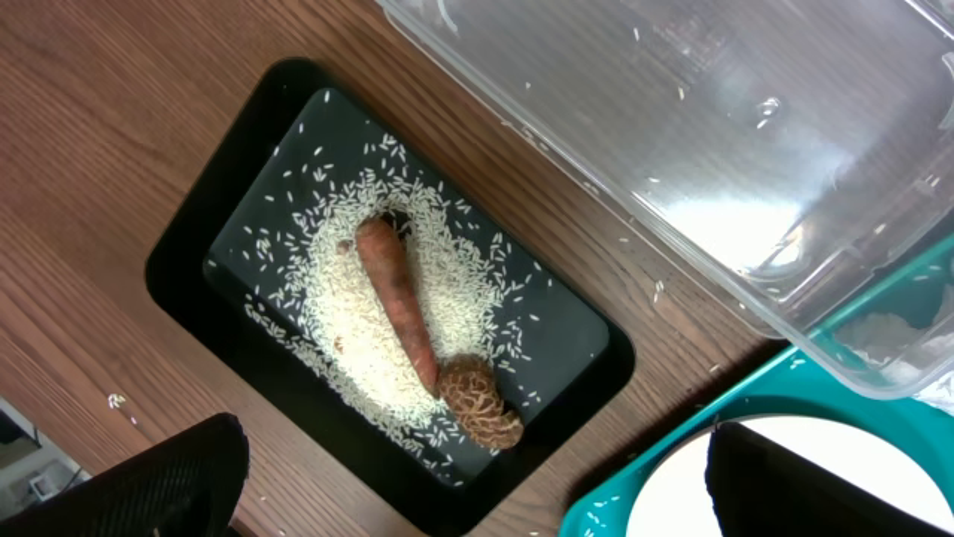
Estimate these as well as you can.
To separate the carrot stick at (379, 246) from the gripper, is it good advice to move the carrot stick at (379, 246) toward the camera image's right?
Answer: no
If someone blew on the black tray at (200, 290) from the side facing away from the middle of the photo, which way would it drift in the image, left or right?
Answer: right
